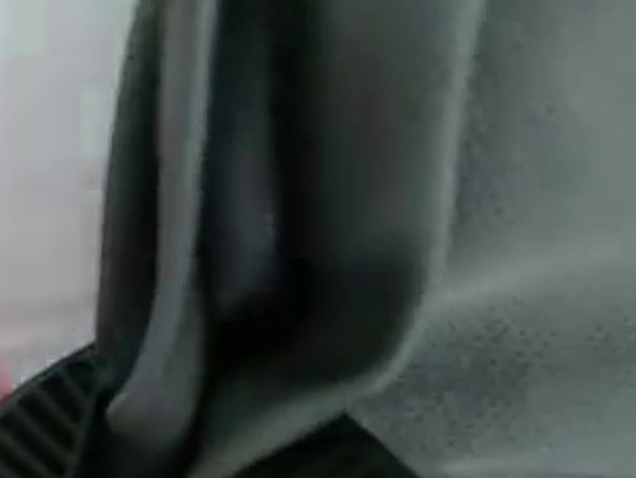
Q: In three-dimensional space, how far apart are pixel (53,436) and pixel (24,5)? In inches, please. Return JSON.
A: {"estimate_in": 2}
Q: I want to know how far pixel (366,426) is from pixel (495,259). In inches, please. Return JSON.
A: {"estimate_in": 1}
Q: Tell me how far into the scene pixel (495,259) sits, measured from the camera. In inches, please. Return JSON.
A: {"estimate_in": 5}
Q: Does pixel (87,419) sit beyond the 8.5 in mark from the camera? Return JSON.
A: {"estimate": false}
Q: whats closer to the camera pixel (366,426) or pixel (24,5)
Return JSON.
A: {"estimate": "pixel (24,5)"}
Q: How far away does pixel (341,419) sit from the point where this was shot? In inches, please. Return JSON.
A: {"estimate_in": 4}
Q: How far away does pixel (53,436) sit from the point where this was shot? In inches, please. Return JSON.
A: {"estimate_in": 4}
